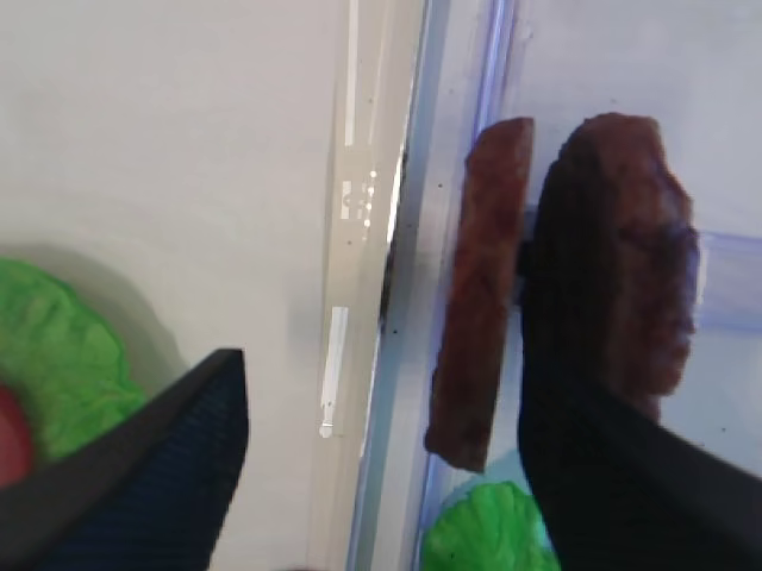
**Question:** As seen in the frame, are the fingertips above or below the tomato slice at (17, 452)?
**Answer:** Above.

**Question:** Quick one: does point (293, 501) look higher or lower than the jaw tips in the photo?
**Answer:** Lower.

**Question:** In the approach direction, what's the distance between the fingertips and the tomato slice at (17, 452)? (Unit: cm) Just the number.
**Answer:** 4.9

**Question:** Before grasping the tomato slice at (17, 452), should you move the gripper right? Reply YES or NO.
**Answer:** NO.

